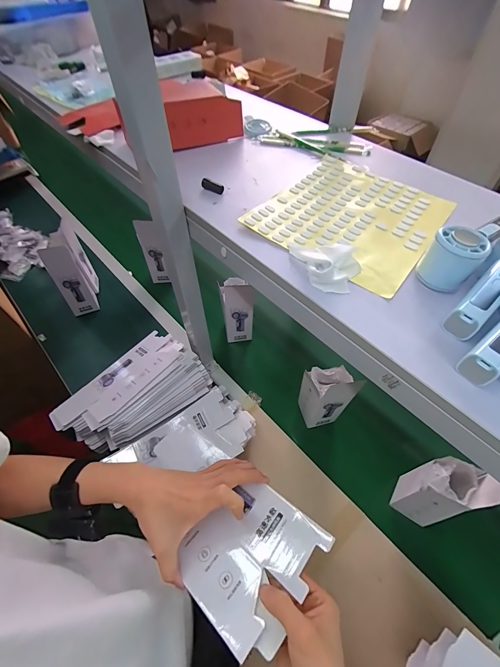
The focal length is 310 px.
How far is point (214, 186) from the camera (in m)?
0.500
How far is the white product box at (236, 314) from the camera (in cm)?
83.1
